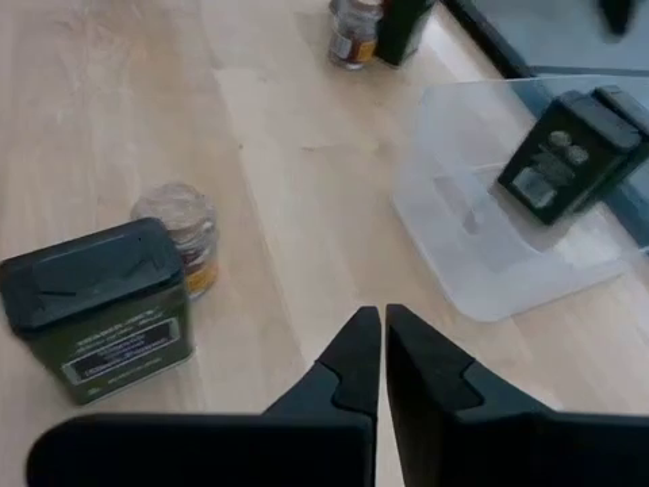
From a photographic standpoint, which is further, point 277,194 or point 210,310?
point 277,194

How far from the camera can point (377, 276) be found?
27.9cm

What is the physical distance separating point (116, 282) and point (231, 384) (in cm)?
9.2

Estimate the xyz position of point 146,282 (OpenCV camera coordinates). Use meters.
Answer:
(-0.063, 0.014, 0.157)

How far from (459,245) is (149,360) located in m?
0.184

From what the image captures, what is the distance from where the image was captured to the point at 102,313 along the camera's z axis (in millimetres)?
153

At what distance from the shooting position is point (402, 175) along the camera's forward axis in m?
0.314

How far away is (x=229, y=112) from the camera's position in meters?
0.339

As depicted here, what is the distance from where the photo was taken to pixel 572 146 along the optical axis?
0.291 m

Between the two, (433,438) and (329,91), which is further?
(329,91)

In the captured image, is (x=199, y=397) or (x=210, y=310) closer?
(x=199, y=397)

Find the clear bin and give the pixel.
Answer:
[496,276]

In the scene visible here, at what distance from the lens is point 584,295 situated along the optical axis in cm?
30.9

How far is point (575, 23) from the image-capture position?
281.3cm

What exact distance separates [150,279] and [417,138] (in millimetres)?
195

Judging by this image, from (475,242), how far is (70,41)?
1.125 ft

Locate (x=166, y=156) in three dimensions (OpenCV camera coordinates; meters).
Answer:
(-0.107, -0.059, 0.301)

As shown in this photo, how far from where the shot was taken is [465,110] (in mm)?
295
